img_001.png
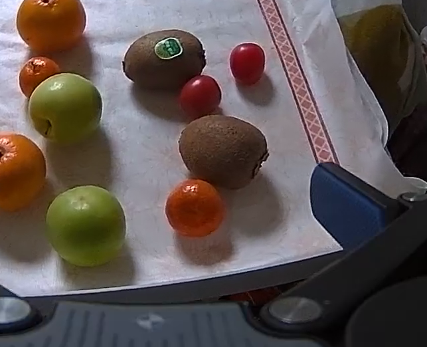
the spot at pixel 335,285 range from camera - 7.1 centimetres.
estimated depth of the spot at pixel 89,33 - 42.8 centimetres.
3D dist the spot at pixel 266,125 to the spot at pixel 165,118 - 8.2 centimetres.
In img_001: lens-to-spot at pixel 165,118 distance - 39.3 centimetres.
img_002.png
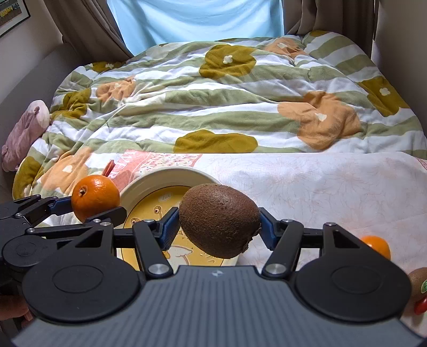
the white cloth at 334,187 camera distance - 25.4 centimetres.
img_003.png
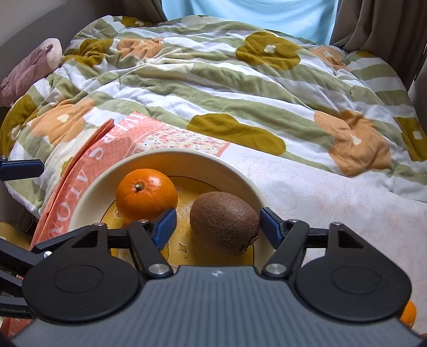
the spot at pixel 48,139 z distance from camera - 47.2 centimetres.
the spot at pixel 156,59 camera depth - 69.5 centimetres.
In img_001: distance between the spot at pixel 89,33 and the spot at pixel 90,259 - 22.0 centimetres.
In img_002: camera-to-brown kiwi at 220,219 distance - 11.0 centimetres.
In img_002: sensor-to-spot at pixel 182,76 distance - 81.7 centimetres.
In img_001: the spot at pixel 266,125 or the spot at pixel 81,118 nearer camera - The spot at pixel 81,118.
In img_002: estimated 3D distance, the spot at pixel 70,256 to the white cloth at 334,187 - 30.3 centimetres.
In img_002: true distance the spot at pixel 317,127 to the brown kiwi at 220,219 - 53.9 centimetres.
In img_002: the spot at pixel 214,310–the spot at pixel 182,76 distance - 90.0 centimetres.
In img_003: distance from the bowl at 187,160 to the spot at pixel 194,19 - 106.7 centimetres.
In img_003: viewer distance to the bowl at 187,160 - 19.8 centimetres.
